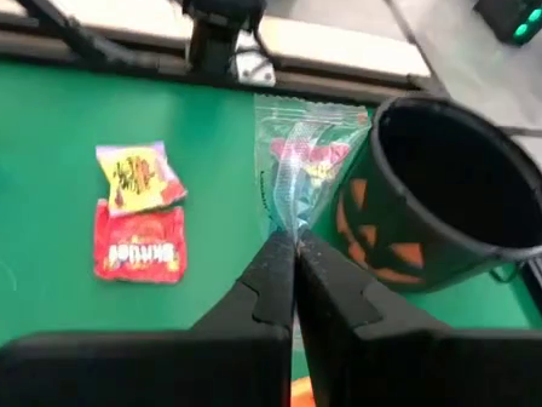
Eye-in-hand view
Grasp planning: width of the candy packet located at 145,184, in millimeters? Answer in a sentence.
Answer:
The candy packet located at 145,184 is approximately 61 millimetres in width.
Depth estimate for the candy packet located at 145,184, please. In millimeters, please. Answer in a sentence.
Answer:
Seen from the camera, the candy packet located at 145,184 lies at a depth of 377 millimetres.
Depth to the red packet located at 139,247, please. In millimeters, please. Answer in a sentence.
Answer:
Measured from the camera, the red packet located at 139,247 is 350 millimetres away.
